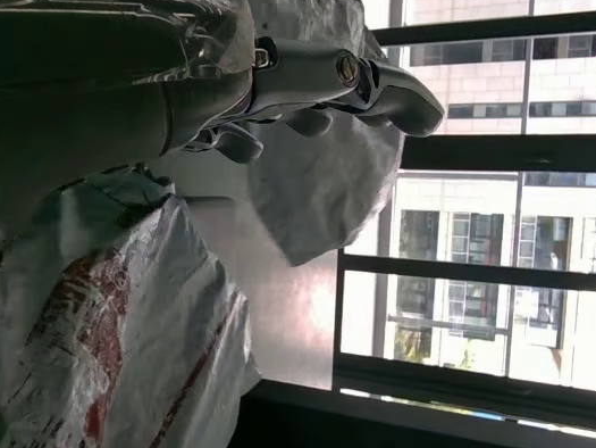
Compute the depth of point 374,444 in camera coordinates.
31.2 centimetres

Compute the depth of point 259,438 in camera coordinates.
33.7 centimetres

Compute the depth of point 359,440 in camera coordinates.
31.4 centimetres

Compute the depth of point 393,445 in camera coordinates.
30.8 centimetres

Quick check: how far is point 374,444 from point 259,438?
8.1 centimetres

